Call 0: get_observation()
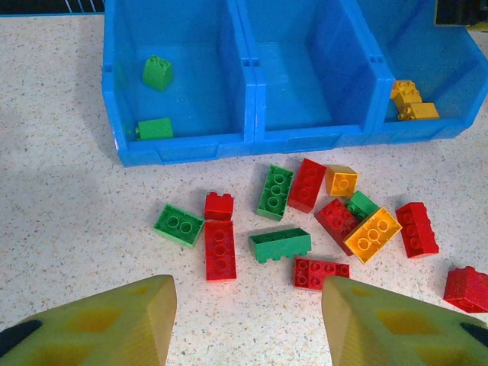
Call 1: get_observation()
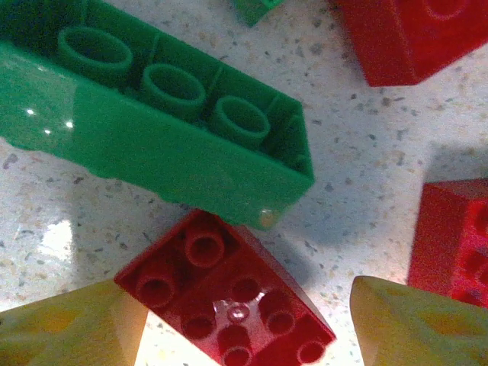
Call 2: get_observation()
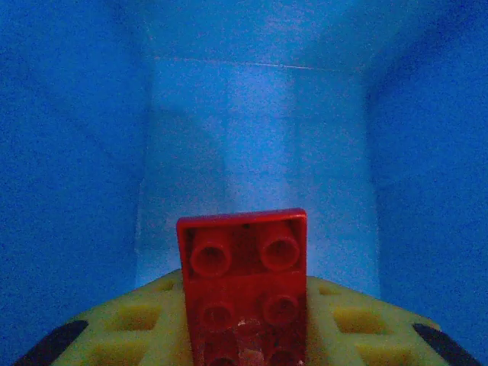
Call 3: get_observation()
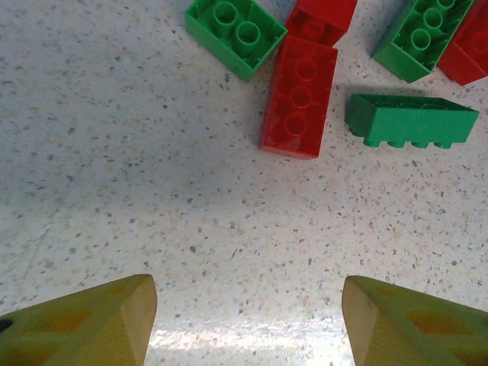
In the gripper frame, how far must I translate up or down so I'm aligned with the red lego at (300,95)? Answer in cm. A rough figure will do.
up 4 centimeters
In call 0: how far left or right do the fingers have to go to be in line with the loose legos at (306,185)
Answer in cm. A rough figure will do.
right 7 centimeters
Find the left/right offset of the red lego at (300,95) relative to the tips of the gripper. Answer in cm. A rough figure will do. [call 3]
right 3 centimeters
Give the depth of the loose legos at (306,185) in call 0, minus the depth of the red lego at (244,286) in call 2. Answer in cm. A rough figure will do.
29 centimeters
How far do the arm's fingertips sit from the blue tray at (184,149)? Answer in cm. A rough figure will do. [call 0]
26 centimeters
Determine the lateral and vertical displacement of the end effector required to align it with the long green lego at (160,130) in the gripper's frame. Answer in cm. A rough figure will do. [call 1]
left 2 centimeters, then up 6 centimeters
